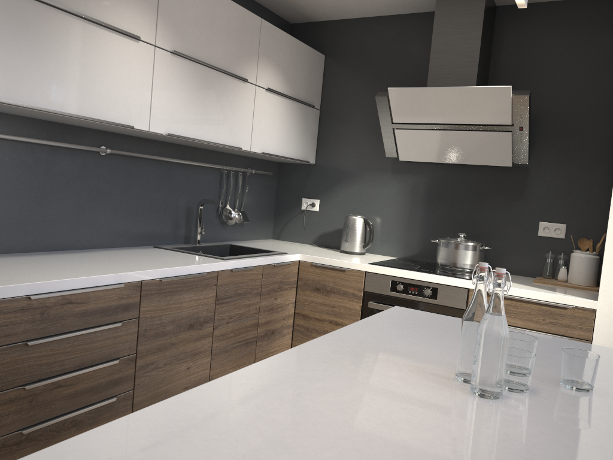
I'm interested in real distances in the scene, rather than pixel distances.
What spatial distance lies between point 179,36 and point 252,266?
1229 millimetres

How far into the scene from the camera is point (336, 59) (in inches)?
151

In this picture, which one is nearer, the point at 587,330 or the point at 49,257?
the point at 49,257

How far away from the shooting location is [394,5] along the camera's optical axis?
3.45m

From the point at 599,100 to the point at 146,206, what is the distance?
2.64 m

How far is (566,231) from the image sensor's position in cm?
313

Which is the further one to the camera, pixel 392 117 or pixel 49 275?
pixel 392 117

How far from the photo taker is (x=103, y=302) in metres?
2.04

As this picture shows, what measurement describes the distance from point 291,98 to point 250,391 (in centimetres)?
280

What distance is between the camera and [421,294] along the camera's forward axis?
9.70 ft

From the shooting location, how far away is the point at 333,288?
3.22 meters

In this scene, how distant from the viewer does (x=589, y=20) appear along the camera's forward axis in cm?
306

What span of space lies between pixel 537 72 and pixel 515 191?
28.5 inches

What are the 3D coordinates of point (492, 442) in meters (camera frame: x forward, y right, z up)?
(0.88, 0.31, -0.35)

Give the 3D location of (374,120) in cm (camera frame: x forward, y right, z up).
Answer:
(371, 48, 77)

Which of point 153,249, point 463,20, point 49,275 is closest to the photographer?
point 49,275

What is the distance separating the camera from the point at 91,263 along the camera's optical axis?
2.27m

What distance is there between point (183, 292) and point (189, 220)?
0.94 m

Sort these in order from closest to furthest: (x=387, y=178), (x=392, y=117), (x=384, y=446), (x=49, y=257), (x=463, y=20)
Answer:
1. (x=384, y=446)
2. (x=49, y=257)
3. (x=463, y=20)
4. (x=392, y=117)
5. (x=387, y=178)

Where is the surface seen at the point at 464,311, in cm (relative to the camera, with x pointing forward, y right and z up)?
(284, 84, -43)

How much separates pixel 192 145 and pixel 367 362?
7.34 ft

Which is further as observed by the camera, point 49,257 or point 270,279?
point 270,279

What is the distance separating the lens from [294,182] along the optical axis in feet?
13.2
